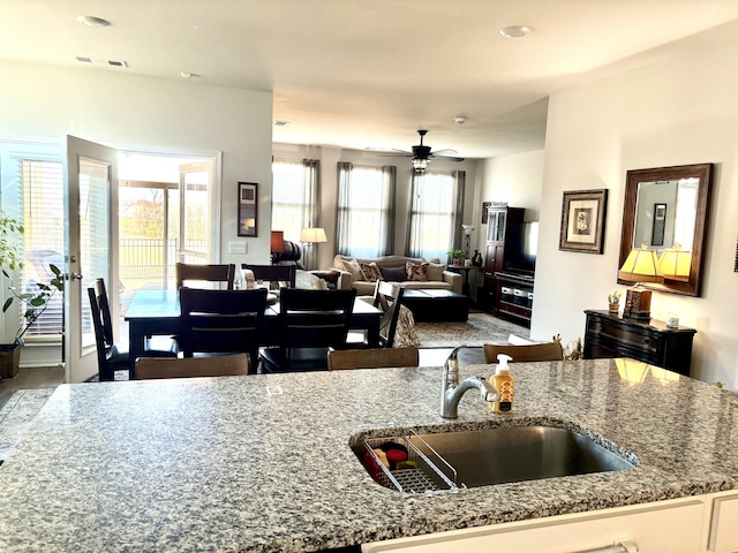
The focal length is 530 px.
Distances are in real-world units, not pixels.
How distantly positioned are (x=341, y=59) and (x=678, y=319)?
312cm

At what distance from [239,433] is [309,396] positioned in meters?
0.34

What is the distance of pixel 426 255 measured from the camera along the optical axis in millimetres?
10062

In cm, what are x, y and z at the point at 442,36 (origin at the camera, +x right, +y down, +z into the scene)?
(49, -160, 354)

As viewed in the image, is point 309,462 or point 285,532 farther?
point 309,462

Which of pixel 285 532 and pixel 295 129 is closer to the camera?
pixel 285 532

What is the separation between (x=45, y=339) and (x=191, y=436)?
14.0 ft

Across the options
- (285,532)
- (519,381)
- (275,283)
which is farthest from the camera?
(275,283)

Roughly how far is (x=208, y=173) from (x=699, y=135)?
418 cm

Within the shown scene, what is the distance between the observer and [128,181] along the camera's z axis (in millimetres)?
8008

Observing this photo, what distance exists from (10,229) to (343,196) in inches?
221

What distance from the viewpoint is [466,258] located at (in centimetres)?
1016

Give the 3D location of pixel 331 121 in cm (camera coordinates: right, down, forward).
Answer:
(-48, -199, 680)

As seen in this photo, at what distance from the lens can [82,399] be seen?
159 cm

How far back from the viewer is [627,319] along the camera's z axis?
380 centimetres

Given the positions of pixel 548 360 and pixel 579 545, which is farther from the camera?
pixel 548 360

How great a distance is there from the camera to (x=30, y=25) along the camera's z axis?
11.9ft

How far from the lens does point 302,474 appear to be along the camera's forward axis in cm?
116

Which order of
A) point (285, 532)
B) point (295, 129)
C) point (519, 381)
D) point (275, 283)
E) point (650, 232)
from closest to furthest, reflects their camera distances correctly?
point (285, 532) < point (519, 381) < point (650, 232) < point (275, 283) < point (295, 129)

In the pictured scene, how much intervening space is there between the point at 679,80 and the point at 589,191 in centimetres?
110

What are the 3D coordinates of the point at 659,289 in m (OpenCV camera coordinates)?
(2.12, 0.10, 3.88)

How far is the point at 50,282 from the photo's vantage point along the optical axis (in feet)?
14.8

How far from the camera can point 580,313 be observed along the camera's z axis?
470 centimetres
